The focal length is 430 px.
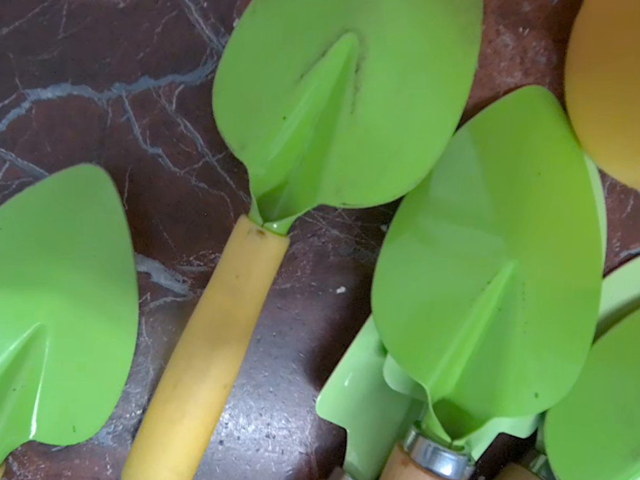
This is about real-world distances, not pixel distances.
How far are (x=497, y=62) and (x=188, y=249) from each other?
0.397 ft

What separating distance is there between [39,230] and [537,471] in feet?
0.654

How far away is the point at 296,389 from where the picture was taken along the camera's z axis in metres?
0.168

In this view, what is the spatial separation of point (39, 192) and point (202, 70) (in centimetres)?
6.6

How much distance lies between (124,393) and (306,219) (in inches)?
3.69

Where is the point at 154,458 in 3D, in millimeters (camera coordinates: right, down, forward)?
(-56, 70, 133)

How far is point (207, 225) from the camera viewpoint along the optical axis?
0.154m

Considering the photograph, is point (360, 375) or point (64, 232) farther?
point (360, 375)

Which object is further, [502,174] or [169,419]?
[502,174]

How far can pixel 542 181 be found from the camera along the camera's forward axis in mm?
159

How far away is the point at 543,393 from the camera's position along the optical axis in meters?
0.150

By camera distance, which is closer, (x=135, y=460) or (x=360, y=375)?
(x=135, y=460)

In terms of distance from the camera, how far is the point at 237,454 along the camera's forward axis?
165 mm

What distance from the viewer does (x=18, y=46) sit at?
0.428 feet

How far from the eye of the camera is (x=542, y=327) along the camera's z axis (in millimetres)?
151

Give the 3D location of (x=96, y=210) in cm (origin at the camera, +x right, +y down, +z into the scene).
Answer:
(-7.3, -1.0, 13.0)

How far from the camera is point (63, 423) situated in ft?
0.467

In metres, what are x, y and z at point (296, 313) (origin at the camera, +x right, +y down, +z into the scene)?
(-0.010, 0.026, 0.165)

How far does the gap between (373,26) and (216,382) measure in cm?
11.0

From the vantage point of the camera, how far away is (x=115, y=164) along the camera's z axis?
0.468ft

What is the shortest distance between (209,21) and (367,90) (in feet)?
0.190
